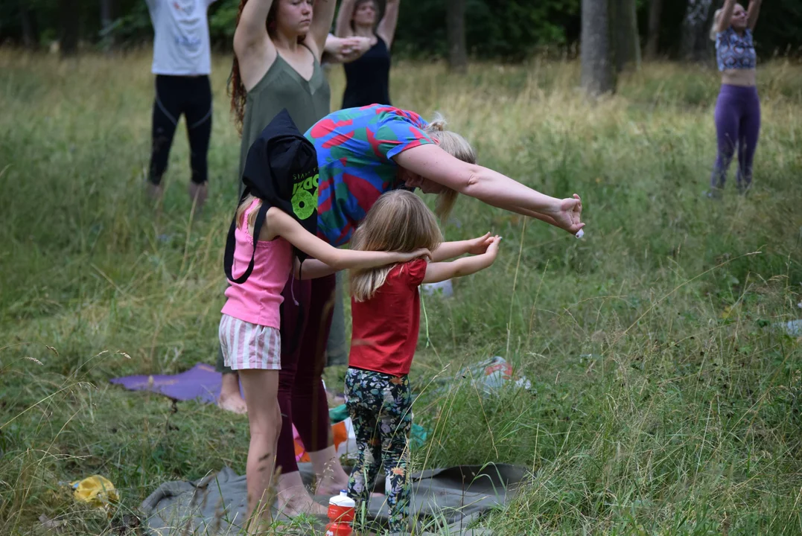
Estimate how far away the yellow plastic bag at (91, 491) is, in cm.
626.2
